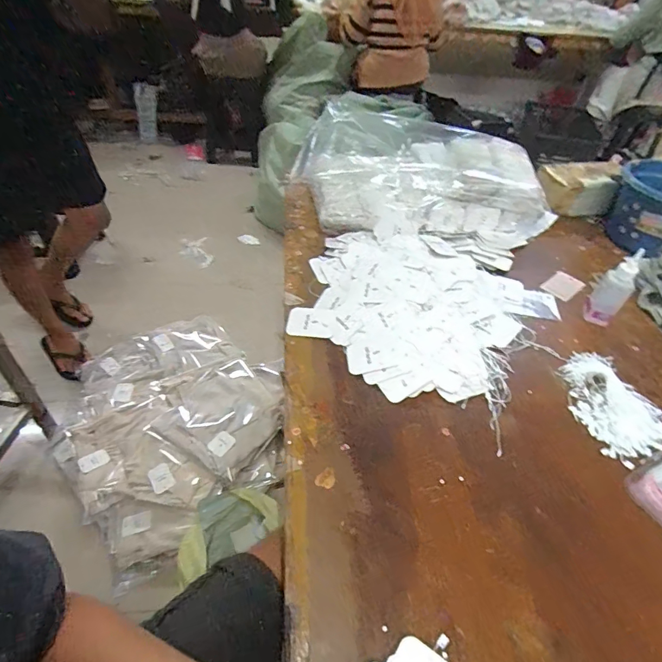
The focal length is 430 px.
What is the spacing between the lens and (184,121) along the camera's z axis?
8.142ft

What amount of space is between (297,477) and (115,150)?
2.39 meters

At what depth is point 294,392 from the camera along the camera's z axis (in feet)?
1.82

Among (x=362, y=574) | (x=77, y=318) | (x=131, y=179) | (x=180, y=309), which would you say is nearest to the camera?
(x=362, y=574)

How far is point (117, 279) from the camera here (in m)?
1.75

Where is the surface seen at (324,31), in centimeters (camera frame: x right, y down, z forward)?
(-2.9, -138.4, 199.3)

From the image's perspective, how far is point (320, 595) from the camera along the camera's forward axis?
1.298ft

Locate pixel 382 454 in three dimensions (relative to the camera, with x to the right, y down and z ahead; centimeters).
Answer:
(5.9, 14.2, 49.8)

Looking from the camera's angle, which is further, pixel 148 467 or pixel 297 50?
pixel 297 50

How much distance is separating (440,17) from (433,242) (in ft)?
6.92

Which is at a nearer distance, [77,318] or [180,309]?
[77,318]

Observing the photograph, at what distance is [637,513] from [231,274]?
1.60 m

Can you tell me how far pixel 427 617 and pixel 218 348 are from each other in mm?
1228

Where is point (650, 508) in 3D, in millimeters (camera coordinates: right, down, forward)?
(348, 193, 471)

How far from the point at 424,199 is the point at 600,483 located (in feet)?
1.80

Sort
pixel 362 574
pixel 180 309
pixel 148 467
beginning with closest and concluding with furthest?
1. pixel 362 574
2. pixel 148 467
3. pixel 180 309

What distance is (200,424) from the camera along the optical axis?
45.61 inches

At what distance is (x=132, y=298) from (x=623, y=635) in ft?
5.80

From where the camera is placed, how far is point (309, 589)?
0.40 meters

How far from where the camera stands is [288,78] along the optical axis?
201.6cm

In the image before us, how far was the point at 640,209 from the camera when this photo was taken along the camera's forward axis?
2.621 feet

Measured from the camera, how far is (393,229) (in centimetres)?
77.7

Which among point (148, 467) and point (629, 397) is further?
point (148, 467)
